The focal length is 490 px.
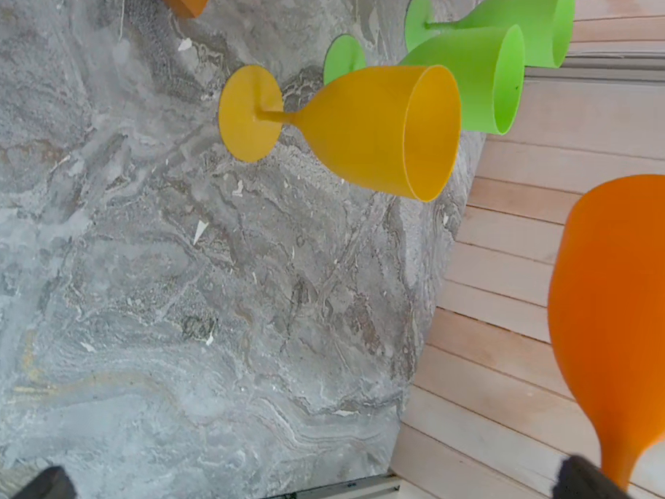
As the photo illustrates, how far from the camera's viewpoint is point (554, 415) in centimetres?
77.8

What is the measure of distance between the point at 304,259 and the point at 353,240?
8.7 cm

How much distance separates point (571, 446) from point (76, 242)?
73.8 centimetres

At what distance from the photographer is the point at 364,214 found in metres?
0.57

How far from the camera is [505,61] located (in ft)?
1.36

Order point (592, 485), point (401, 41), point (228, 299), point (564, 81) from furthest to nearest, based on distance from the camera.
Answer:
point (564, 81), point (401, 41), point (228, 299), point (592, 485)

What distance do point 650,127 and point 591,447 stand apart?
467 millimetres

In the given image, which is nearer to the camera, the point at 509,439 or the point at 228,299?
the point at 228,299

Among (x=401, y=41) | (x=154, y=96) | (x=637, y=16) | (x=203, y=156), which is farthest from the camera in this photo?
(x=637, y=16)

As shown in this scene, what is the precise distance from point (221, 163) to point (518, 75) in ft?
0.88

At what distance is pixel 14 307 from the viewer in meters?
0.28

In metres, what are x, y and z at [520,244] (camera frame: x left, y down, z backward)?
(-0.317, -0.012, -0.848)

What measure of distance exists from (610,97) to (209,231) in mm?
742

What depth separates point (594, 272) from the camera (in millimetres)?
203

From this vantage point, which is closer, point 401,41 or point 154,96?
point 154,96

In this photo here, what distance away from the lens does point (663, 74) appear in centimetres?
76.8

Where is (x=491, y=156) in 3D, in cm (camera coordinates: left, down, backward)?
(-28.9, -16.4, -90.0)

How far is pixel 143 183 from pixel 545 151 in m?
0.73

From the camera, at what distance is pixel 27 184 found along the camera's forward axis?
0.27 meters

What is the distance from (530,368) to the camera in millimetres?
806

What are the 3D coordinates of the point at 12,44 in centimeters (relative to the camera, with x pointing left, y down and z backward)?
(17.2, -10.3, -24.8)

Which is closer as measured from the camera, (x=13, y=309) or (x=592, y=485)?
(x=592, y=485)

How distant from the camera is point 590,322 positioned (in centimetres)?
19.9
